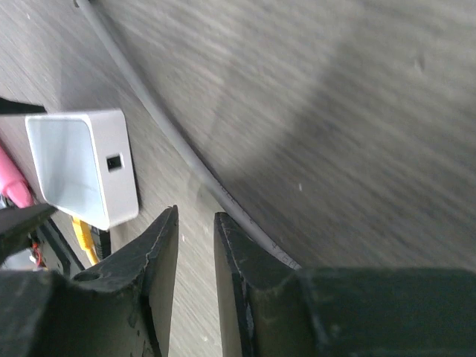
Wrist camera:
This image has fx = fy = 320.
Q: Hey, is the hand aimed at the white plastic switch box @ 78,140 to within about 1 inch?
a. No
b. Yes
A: a. No
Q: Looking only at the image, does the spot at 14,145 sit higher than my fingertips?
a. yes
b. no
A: a. yes
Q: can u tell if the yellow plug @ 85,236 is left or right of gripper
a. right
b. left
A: b. left
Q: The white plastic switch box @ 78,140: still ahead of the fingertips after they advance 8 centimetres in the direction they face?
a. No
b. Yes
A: a. No
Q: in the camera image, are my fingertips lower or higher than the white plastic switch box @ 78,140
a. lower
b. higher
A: a. lower
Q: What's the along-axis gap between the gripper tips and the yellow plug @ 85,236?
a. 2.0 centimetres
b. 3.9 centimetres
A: b. 3.9 centimetres
